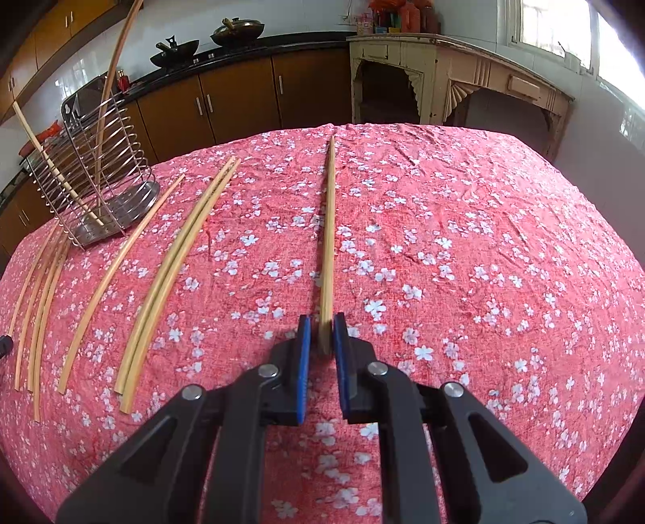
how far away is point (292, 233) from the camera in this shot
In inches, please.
approximately 6.8in
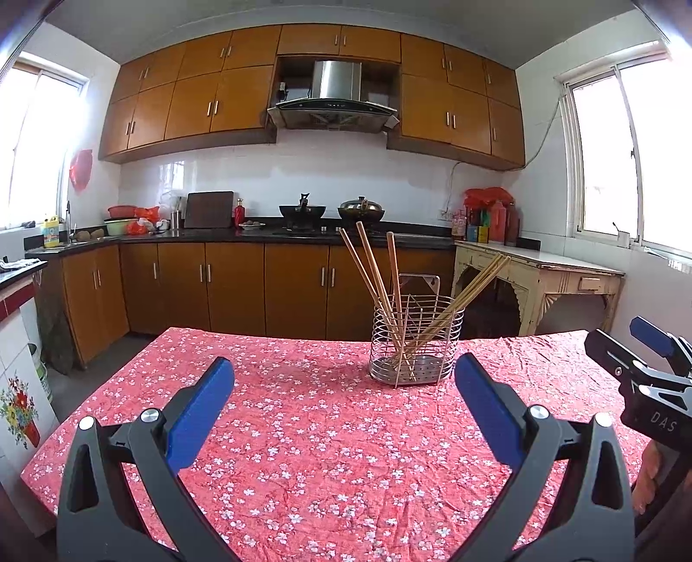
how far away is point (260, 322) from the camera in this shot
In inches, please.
approximately 60.1in
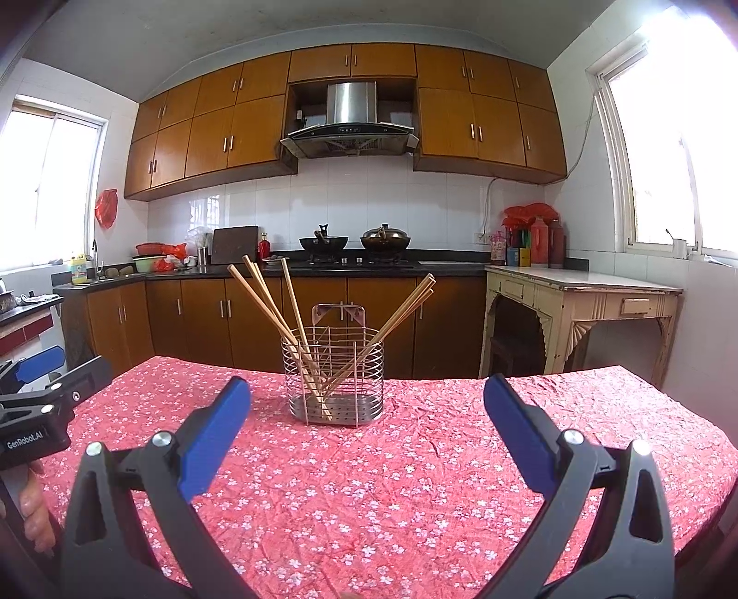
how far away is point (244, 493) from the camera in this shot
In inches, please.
approximately 9.1in
